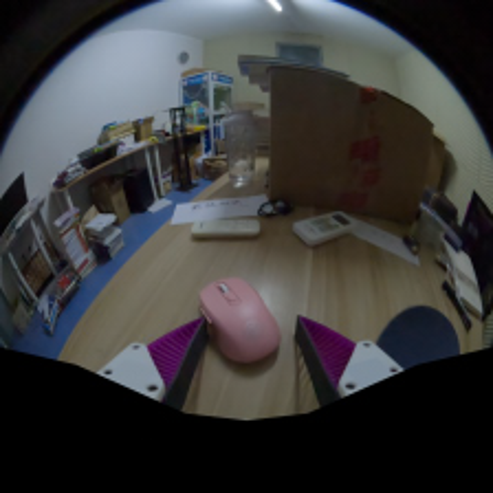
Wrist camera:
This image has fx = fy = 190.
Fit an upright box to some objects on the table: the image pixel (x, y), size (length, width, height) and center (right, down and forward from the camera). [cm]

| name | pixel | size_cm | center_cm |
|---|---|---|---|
| pink computer mouse | [245, 329] | [8.8, 5.8, 4.1] | [-0.9, 7.6, 18.3] |

